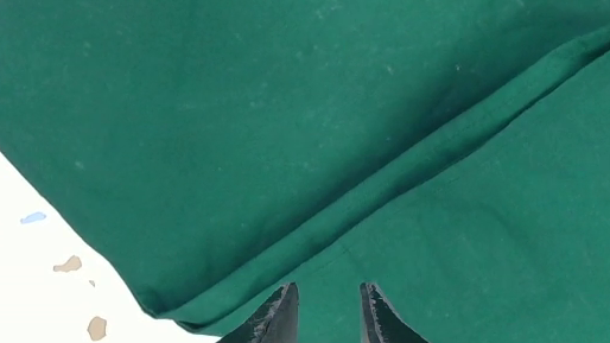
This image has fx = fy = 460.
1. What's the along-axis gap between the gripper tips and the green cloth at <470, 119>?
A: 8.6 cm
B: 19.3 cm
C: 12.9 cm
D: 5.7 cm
C
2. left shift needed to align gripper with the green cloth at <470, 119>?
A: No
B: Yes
A
